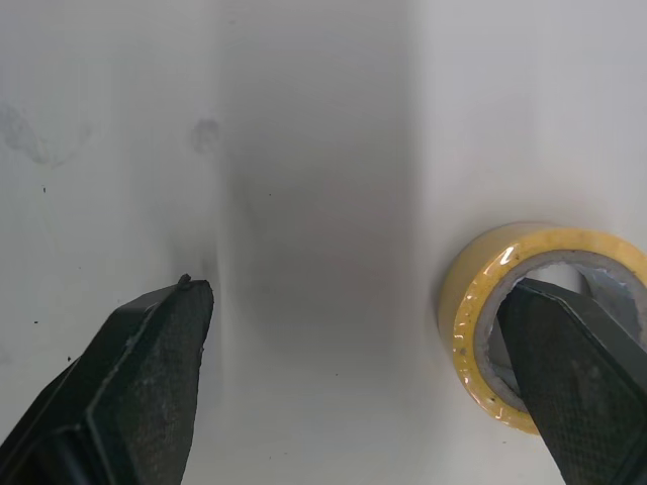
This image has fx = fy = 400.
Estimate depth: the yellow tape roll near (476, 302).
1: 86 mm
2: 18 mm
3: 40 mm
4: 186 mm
1

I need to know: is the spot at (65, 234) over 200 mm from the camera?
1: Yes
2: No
2

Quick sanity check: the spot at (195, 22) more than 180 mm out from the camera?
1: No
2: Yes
1

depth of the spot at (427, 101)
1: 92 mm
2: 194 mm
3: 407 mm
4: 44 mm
1

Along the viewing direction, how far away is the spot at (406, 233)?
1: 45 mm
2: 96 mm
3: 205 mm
2

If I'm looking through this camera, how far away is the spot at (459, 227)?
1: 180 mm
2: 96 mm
2

